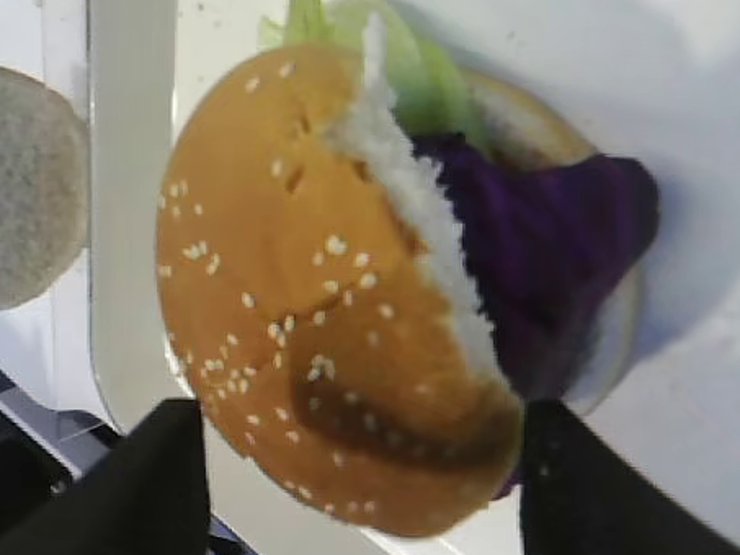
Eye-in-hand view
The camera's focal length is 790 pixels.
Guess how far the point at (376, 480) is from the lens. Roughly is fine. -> 12 cm
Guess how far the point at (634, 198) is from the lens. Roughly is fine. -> 14 cm
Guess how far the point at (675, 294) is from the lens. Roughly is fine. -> 16 cm
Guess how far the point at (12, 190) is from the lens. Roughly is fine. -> 27 cm
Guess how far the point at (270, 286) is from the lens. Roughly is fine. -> 12 cm
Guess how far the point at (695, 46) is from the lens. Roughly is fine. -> 15 cm
